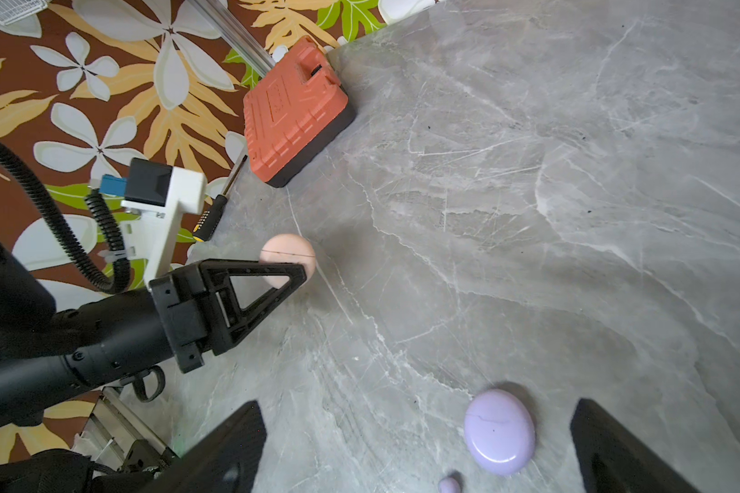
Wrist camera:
Q1. Do I correct left or right to get aligned with the round lavender plastic case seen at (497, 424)? Tell me briefly.
A1. Easy: right.

Q2. How far away along the pointing direction is the round lavender plastic case from the gripper fingertips? Tell me briefly.
A2. Close to 76 mm.

Q3. To have my jaws aim straight at the round lavender plastic case, which way in my camera view: up or down? Tell me briefly.
A3. That's a move down.

